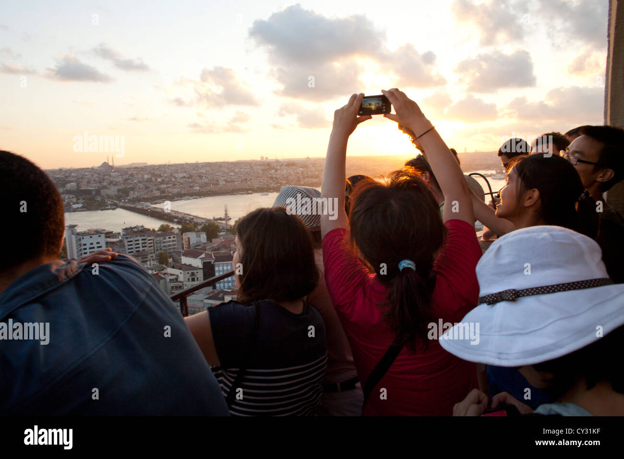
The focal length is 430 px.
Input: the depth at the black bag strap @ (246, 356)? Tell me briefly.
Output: The black bag strap @ (246, 356) is at a depth of 49.7 in.
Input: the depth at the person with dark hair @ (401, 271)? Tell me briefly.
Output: The person with dark hair @ (401, 271) is at a depth of 48.0 in.
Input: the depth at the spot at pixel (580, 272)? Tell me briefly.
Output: The spot at pixel (580, 272) is at a depth of 38.0 in.
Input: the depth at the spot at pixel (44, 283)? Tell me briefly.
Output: The spot at pixel (44, 283) is at a depth of 36.3 in.
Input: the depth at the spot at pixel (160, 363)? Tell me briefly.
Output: The spot at pixel (160, 363) is at a depth of 38.5 in.
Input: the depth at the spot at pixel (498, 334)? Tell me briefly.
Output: The spot at pixel (498, 334) is at a depth of 38.7 in.
